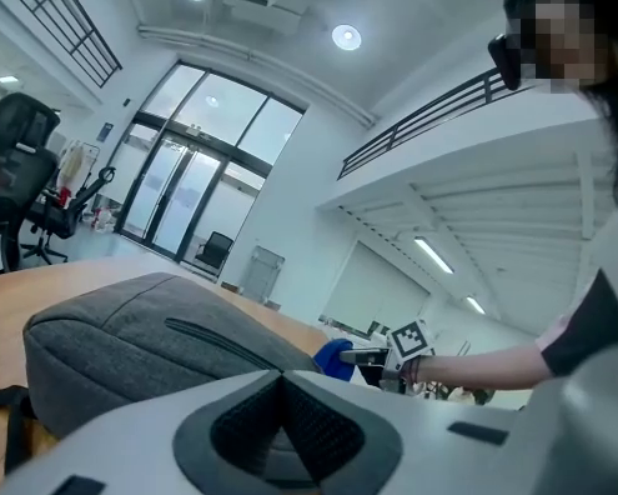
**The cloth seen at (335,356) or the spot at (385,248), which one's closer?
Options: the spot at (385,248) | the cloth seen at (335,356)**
the cloth seen at (335,356)

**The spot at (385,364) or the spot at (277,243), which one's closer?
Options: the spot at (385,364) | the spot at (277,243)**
the spot at (385,364)

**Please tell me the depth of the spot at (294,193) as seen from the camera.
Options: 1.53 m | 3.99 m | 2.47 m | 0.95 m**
3.99 m

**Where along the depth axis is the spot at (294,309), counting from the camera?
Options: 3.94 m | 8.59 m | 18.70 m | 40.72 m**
3.94 m

